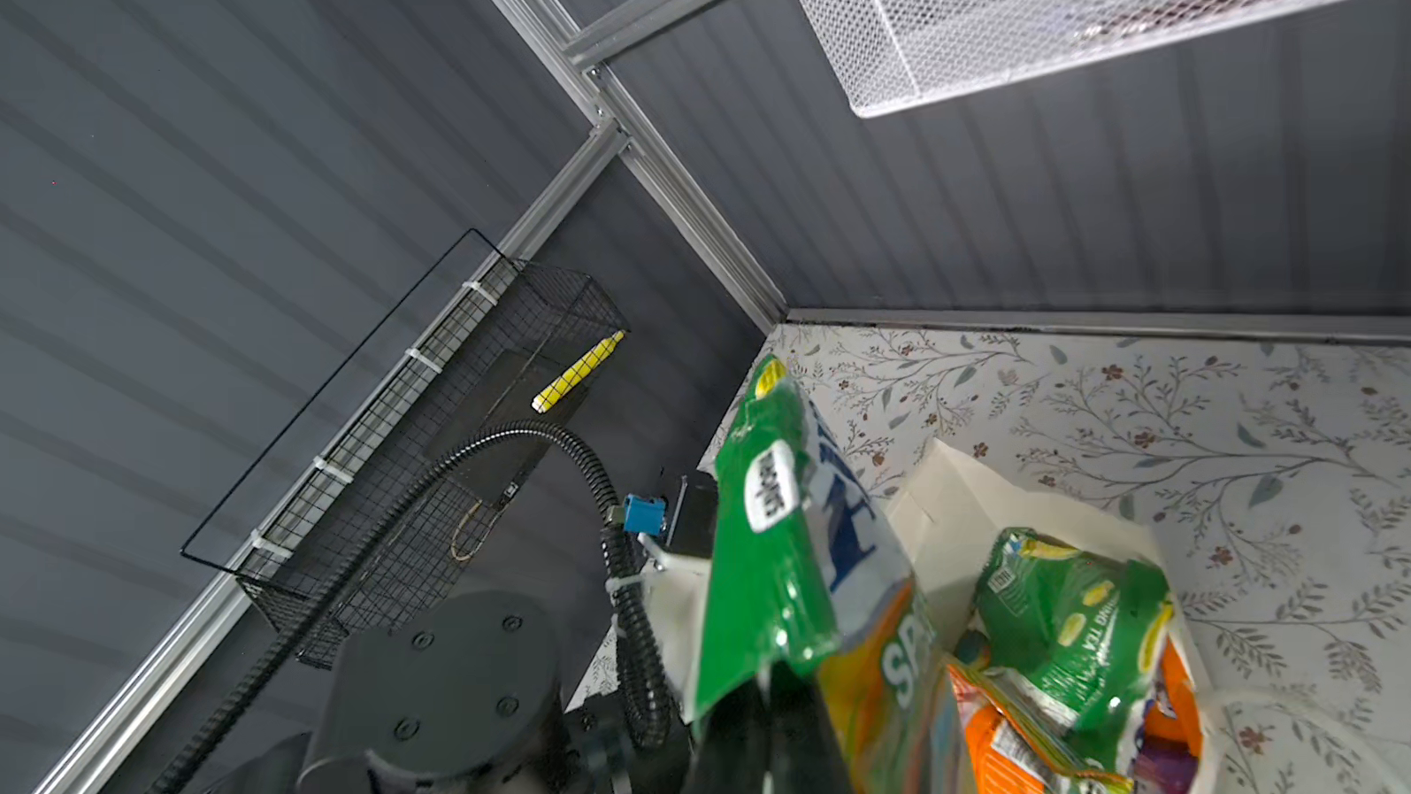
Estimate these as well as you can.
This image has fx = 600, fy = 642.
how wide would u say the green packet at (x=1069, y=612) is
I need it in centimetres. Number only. 11.4
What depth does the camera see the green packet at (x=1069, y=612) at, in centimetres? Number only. 31.4
